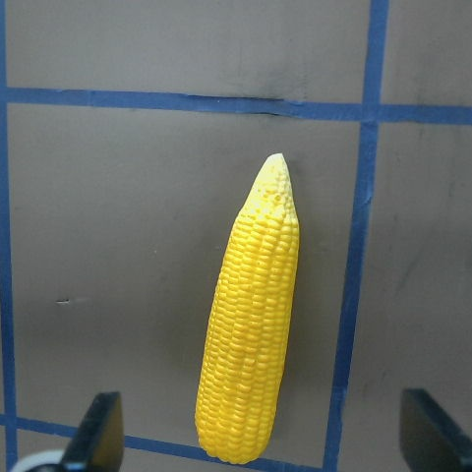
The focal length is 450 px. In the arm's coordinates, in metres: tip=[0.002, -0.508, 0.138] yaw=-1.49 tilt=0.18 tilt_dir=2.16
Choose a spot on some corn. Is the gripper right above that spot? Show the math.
Corn: pixel (251, 312)
Where the gripper would land: (270, 309)
Error right in the picture ≈ -0.010 m
Error up in the picture ≈ -0.001 m
Picture right, in the arm's axes = (cos(yaw), sin(yaw)) = (cos(-1.49), sin(-1.49)) = (0.081, -0.997)
Picture up, in the arm's axes = (-sin(yaw), cos(yaw)) = (0.997, 0.081)
Move = error right * picture right + error up * picture up = -0.010 * (0.081, -0.997) + (-0.001) * (0.997, 0.081) = (-0.002, 0.010) m
Target = tip + move = (0.002, -0.508) + (-0.002, 0.010) = (0.000, -0.498) m
Length of the move = sqrt((-0.002)^2 + 0.010^2) = 0.010 m
Lined up (within 0.02 m)? 0.010 < 0.02, so yes
